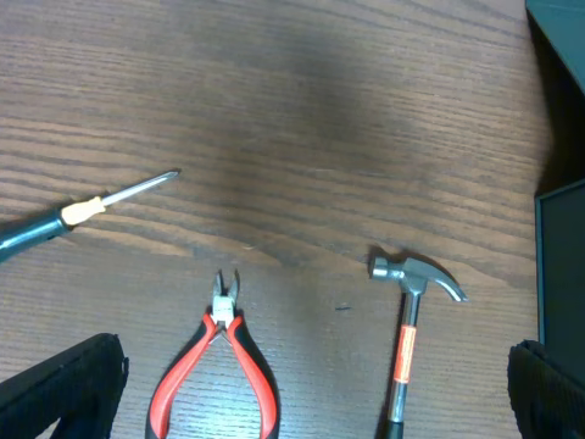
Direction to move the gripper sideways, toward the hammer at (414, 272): right.
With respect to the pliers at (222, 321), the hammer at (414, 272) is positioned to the right in the frame.
